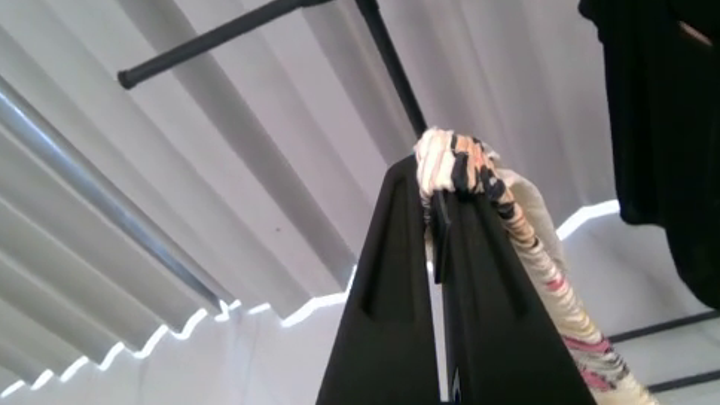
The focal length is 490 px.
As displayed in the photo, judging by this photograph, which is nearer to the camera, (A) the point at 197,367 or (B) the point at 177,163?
(B) the point at 177,163

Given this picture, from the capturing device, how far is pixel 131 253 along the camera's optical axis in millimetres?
1662

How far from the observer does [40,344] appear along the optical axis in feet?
6.329

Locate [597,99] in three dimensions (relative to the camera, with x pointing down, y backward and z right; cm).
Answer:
(-27.3, -123.3, 62.6)

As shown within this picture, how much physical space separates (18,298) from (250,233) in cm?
94.3

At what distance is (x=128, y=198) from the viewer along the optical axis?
145.4 cm

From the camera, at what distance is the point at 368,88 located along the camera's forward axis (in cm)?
120.2

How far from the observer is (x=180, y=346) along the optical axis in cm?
187.2

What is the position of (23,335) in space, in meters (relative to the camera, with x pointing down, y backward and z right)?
(0.501, -1.886, -1.270)

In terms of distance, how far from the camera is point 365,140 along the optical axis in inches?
49.80

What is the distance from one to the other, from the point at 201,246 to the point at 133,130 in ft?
1.491

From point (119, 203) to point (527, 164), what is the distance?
1219mm

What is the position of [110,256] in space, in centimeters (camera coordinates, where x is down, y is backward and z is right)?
(18.1, -165.8, -83.4)

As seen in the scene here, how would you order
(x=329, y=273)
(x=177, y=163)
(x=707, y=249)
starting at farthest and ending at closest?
(x=329, y=273), (x=177, y=163), (x=707, y=249)

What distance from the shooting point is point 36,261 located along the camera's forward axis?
164.3 cm

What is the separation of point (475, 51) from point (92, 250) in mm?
1366

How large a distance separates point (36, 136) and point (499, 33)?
124.2 cm

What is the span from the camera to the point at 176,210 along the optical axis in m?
1.399

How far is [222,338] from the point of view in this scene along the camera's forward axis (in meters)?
1.802

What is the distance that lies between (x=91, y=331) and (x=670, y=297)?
1.974m

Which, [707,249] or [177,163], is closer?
[707,249]

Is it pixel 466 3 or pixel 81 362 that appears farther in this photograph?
pixel 81 362

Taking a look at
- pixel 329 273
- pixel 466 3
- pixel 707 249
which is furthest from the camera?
pixel 329 273
